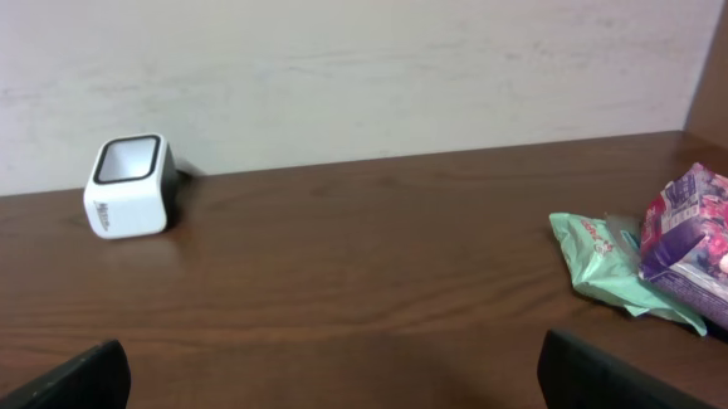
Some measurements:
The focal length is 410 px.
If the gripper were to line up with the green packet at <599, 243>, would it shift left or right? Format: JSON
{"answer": "right"}
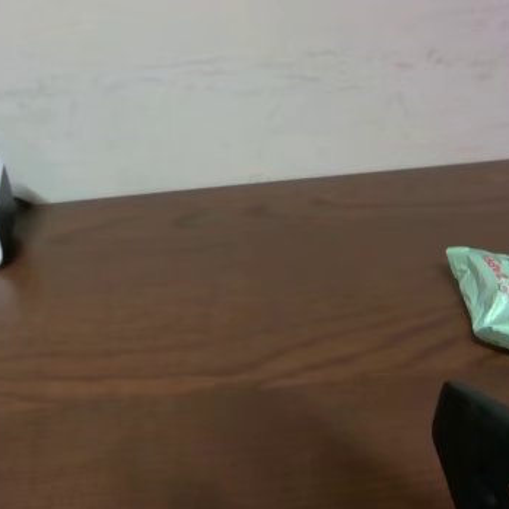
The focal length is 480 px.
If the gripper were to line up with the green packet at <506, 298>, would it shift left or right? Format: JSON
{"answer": "right"}
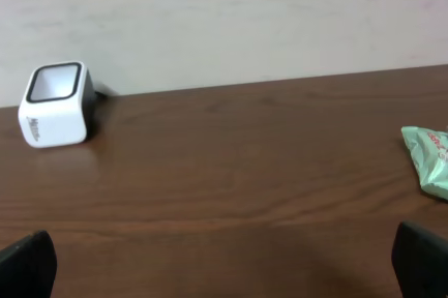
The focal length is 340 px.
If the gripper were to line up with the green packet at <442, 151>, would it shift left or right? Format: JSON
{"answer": "right"}
